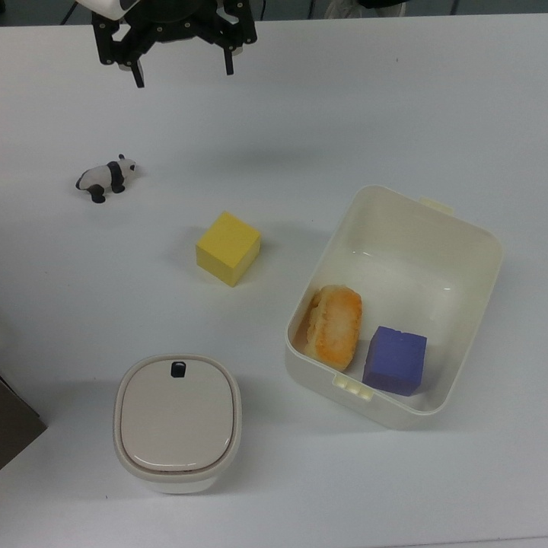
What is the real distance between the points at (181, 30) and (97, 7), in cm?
13.7
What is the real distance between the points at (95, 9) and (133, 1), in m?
0.029
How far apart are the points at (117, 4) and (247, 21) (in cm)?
16.3
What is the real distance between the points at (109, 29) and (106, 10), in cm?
12.4
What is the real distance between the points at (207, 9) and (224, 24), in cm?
4.9
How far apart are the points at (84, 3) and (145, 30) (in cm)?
11.9
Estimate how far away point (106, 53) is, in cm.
64.5
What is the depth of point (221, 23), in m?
0.655
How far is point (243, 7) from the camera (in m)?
0.612
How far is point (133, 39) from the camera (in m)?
0.644
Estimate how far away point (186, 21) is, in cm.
61.2
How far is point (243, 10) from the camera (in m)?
0.616
